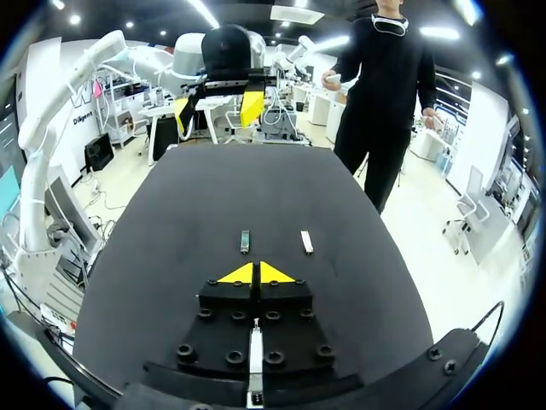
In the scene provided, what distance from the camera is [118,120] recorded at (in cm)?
257.5

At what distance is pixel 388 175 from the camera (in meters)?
0.815

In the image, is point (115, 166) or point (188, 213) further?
point (115, 166)

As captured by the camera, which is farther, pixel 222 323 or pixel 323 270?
pixel 323 270

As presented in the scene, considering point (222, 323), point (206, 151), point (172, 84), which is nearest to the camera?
point (222, 323)

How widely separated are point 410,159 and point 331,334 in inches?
163.86

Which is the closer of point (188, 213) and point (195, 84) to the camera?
point (195, 84)

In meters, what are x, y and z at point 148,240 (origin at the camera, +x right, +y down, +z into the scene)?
(-0.245, 0.087, 0.321)

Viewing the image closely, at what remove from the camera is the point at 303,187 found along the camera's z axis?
47.7cm

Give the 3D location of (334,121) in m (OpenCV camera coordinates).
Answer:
(1.237, -1.349, 2.749)

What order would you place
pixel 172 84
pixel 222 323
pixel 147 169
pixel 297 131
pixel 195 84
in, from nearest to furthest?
pixel 222 323, pixel 195 84, pixel 172 84, pixel 147 169, pixel 297 131

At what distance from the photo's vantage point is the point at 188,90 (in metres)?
0.196

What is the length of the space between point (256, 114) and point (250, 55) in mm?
112

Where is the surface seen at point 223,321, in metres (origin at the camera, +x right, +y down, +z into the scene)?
(-0.017, 0.051, 0.062)

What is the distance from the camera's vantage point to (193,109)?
0.193m

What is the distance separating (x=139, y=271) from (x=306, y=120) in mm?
4370

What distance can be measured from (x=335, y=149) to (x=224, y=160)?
2.381ft

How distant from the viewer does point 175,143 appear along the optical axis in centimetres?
223.4

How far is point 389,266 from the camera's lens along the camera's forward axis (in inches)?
11.09

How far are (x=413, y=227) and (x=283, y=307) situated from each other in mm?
2033

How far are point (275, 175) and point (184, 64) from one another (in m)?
0.387

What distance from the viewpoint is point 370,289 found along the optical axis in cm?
25.1

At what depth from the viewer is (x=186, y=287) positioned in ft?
0.839
